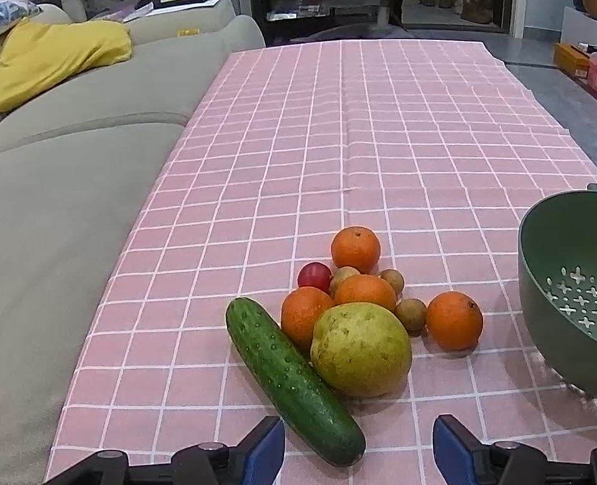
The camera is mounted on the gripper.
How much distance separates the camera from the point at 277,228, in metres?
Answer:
0.480 m.
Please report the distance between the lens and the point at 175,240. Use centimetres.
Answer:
48.7 cm.
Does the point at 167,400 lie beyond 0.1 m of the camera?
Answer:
Yep.
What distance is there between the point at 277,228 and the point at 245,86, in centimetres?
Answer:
47.7 cm.
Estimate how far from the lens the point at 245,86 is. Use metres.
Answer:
0.852 m.
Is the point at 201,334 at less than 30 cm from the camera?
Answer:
Nope.
